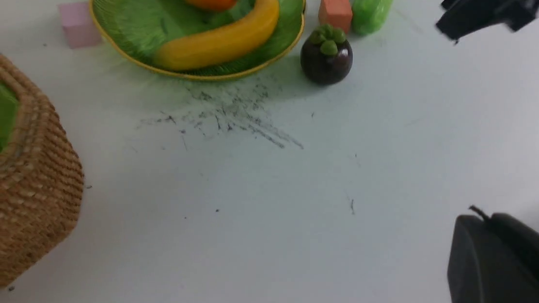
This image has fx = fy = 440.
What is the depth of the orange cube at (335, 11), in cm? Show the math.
True size: about 4.0 cm
Edge pixels: (320, 9), (352, 15)
Size in pixels = sqrt((352 - 320)^2 + (15 - 9)^2) = 33 px
Depth = focal length * true size / size in pixels = 440 * 4.0 / 33 = 53.3 cm
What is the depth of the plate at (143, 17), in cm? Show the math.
True size: about 22.6 cm
Edge pixels: (92, 18), (303, 18)
Size in pixels = 303 - 92 = 211 px
Depth = focal length * true size / size in pixels = 440 * 22.6 / 211 = 47.1 cm
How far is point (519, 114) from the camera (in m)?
0.531
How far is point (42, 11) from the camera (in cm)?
49.6
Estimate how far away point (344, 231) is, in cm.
41.5
